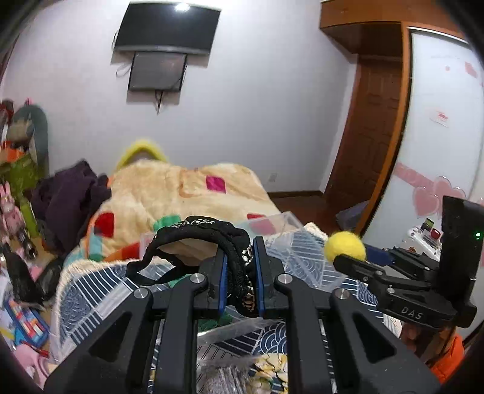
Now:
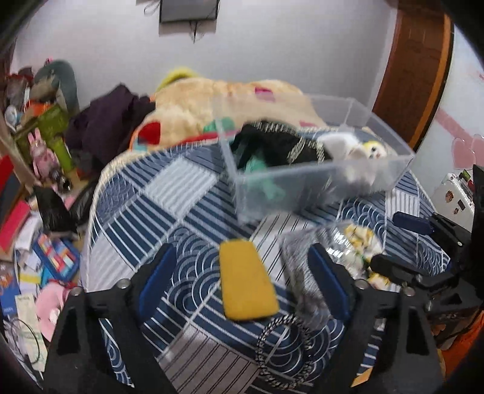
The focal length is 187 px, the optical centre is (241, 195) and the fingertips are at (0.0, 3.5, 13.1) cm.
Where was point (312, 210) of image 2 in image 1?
[232, 341]
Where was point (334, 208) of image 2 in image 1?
[254, 336]
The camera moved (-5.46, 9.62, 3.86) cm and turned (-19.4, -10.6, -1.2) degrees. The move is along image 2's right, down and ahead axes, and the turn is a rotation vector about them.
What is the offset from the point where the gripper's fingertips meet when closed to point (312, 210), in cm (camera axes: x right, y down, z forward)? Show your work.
Same point in image 1: (232, 341)
Lens distortion: too large to triangulate
Estimated depth: about 19.6 cm
Right of the camera: about 7.8 cm
Down from the camera: about 1.6 cm
Offset = (right, down, depth) - fingertips = (7.8, 1.6, 19.6) - (0.0, 3.5, 13.1) = (7.8, -1.9, 6.5) cm
Is that point where the fingertips would close? no
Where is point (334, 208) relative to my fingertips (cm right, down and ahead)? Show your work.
Same point in image 1: (254, 336)
Lens distortion: too large to triangulate
Estimated depth: about 19.7 cm
Right of the camera: about 10.7 cm
Down from the camera: about 1.5 cm
Offset = (right, down, depth) - fingertips = (10.7, 1.5, 19.7) - (0.0, 3.5, 13.1) = (10.7, -2.0, 6.6) cm
Is that point where the fingertips would close? no
